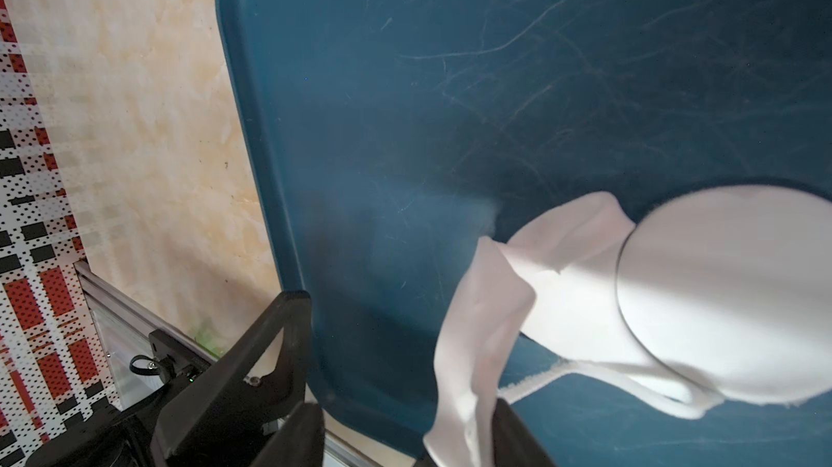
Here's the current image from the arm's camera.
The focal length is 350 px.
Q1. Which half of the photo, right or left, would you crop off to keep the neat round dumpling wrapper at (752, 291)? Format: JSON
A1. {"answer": "left"}

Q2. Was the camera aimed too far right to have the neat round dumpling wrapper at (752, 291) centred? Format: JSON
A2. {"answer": "no"}

